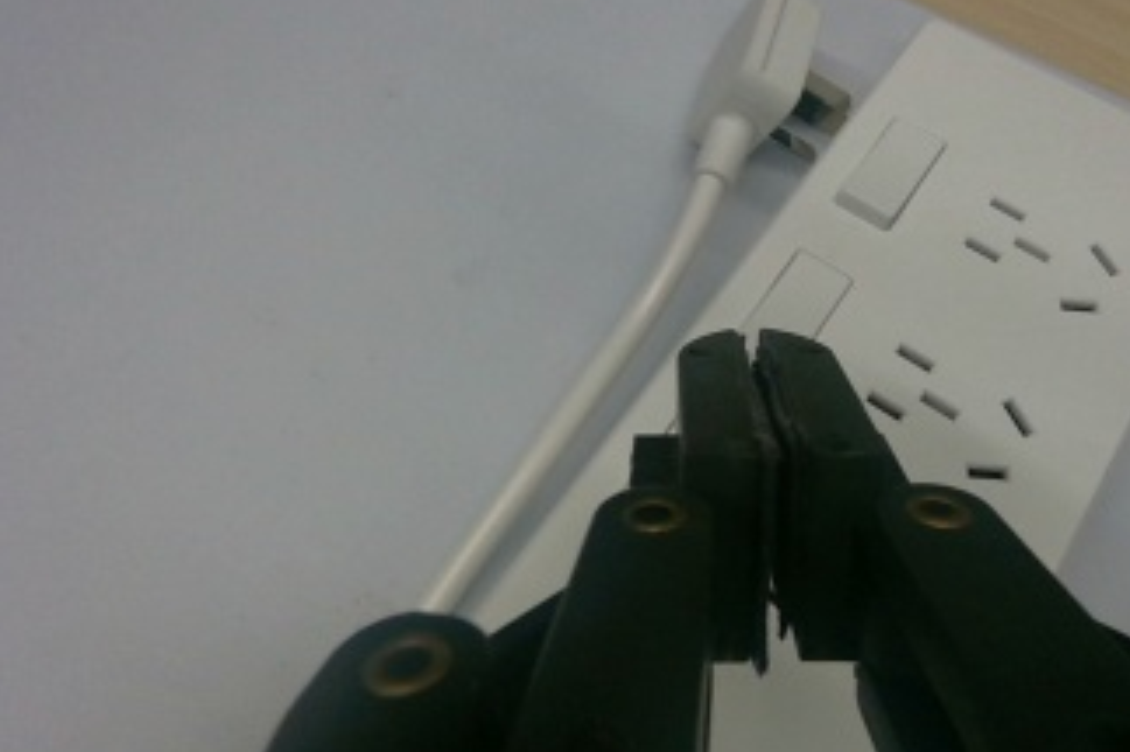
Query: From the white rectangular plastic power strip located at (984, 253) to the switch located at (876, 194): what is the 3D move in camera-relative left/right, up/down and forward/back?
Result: 2.2 centimetres to the left; 1.4 centimetres up; 0.5 centimetres forward
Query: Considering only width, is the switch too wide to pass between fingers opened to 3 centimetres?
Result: no
